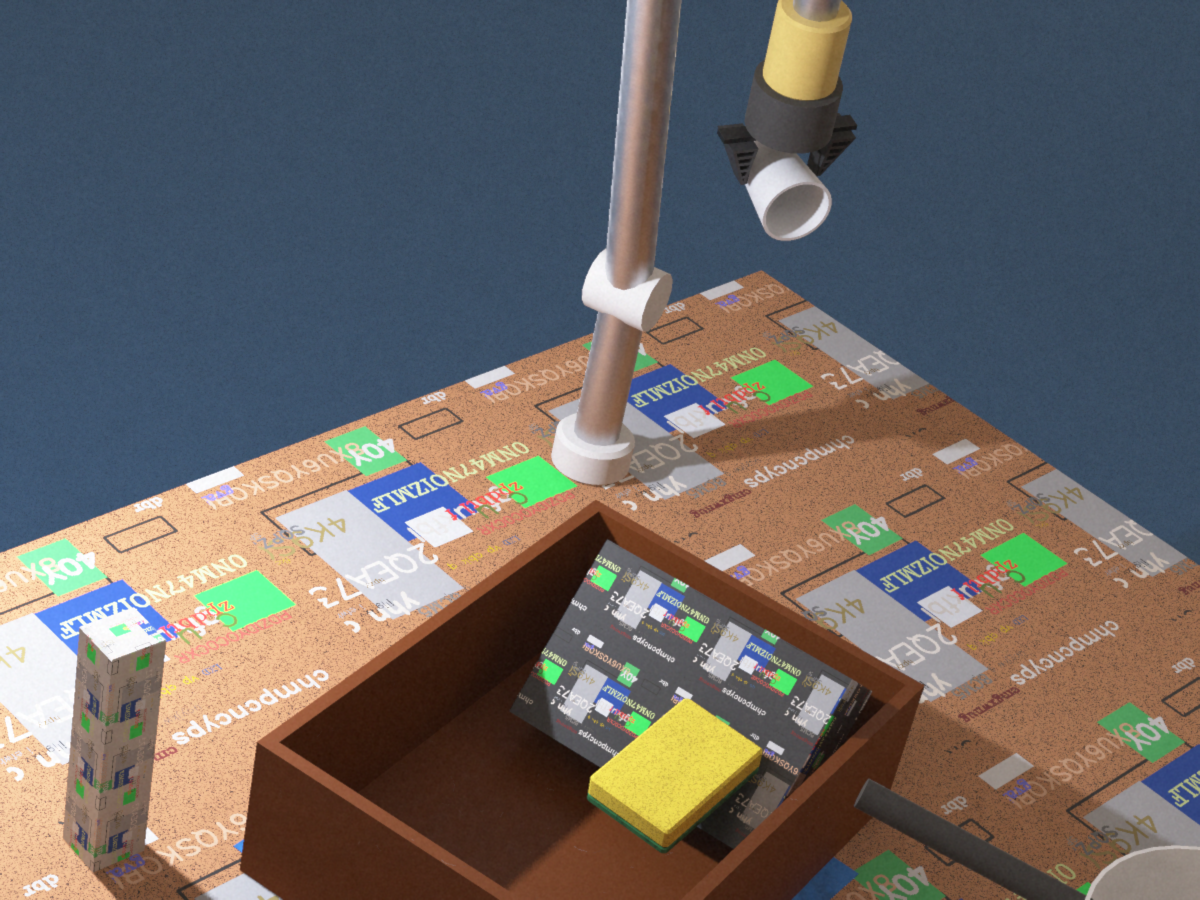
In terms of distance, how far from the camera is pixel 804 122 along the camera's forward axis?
90.84 inches

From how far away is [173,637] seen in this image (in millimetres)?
1982

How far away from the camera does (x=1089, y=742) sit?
2.08 m

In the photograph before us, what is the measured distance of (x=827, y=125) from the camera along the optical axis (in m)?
2.33

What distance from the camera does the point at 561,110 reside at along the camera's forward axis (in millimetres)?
4387

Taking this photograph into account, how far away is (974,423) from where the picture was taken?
243.0cm

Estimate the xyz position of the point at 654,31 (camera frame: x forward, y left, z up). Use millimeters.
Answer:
(1941, -41, 314)

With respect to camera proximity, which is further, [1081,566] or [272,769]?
[1081,566]

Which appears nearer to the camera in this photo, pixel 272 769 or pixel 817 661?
pixel 272 769

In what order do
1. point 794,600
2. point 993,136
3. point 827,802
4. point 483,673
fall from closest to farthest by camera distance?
point 827,802
point 483,673
point 794,600
point 993,136

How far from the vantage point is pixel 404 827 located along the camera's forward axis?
168.6 centimetres

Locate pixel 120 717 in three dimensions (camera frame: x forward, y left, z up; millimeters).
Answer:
(1697, 314, -175)

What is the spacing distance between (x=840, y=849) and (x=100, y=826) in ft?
1.79

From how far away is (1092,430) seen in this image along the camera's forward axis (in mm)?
3860

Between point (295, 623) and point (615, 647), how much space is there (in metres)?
0.28

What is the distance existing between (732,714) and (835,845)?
0.13 metres

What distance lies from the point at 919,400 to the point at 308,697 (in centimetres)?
75.4

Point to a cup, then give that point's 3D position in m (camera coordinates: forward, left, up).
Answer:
[786, 194], at (2.419, -0.174, 0.239)
